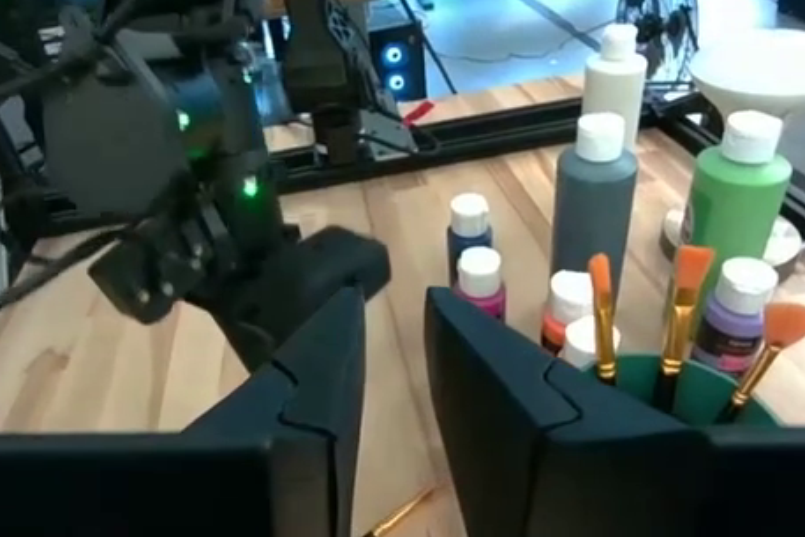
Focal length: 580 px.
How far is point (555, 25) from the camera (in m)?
3.189
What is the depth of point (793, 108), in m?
0.359
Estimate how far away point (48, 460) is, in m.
0.033
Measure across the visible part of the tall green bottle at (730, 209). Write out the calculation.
Physical size ≈ 12.0 cm
Edges: (703, 292), (762, 113)
Apparent size = √((762 - 703)² + (292 - 113)²) = 188 px
